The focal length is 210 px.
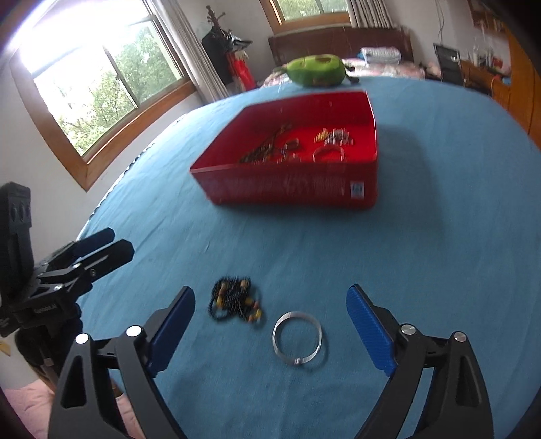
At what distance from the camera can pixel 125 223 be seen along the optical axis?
40.4 centimetres

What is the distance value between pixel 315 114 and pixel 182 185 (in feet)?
0.994

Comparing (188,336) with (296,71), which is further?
(296,71)

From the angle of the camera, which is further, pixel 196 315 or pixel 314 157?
pixel 314 157

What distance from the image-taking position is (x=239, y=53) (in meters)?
1.742

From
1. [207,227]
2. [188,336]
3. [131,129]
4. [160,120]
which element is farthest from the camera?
[160,120]

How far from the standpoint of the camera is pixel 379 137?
0.955ft

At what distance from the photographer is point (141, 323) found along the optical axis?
9.06 inches

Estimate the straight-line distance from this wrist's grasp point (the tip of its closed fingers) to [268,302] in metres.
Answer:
0.079

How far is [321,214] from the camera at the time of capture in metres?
0.241

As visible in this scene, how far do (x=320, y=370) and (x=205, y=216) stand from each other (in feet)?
0.841

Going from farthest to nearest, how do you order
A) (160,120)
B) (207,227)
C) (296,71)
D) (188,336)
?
(160,120) → (296,71) → (207,227) → (188,336)

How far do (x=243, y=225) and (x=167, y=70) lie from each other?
2.229 m

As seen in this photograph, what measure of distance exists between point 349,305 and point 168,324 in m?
0.096

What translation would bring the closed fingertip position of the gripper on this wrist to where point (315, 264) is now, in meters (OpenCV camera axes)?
(0.045, -0.001, 0.078)

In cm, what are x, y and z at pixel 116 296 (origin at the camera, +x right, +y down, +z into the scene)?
(-26.7, 11.5, 27.6)

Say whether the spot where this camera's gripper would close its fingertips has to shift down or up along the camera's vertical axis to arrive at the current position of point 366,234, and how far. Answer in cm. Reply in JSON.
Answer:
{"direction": "up", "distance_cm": 3.3}

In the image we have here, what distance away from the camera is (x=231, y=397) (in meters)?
0.149

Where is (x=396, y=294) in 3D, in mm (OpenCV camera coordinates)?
(117, 59, 160)

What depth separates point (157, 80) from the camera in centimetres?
137.4

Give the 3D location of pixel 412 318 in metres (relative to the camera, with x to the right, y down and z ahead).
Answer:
(0.127, 0.079, 0.142)

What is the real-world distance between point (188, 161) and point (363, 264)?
1.450 ft

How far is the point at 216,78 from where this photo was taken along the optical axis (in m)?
1.707

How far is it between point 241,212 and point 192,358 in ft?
0.651

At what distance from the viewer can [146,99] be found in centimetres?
133.3

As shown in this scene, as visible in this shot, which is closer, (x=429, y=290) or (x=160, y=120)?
(x=429, y=290)

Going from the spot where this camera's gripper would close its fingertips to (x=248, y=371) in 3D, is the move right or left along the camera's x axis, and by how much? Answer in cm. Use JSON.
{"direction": "left", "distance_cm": 2.1}
